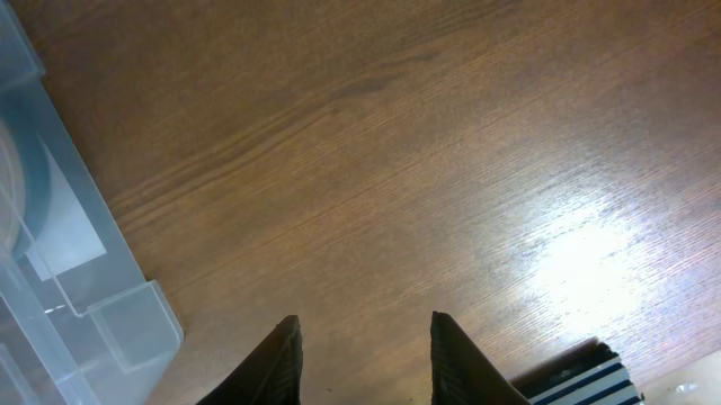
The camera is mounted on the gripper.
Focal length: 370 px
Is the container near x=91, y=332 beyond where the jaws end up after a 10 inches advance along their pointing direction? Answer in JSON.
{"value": false}

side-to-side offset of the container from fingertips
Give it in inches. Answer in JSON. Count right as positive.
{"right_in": -10.2}

